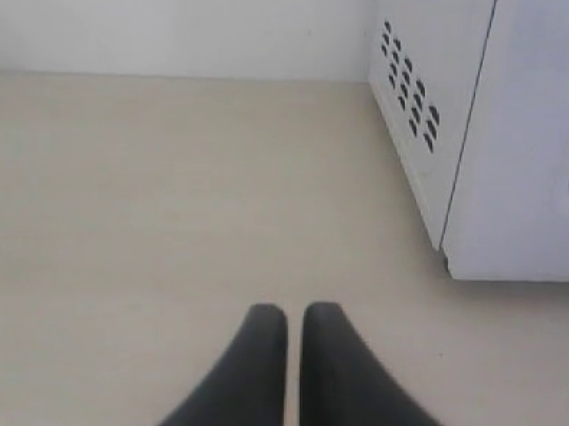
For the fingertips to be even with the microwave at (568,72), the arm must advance 23.6 cm.
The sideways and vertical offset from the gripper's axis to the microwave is 12.5 cm to the right and 0.6 cm up.
